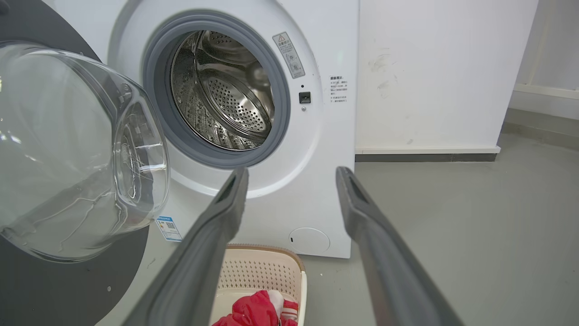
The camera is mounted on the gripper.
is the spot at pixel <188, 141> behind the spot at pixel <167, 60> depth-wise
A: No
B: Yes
B

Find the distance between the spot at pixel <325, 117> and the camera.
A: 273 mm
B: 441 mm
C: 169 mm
B

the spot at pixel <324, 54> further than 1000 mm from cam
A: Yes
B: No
B

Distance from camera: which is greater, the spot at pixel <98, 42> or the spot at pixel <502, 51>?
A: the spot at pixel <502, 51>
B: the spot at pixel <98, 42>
A

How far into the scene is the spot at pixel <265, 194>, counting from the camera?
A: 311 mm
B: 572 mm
B

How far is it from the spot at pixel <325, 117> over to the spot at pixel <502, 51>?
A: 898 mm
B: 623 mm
A

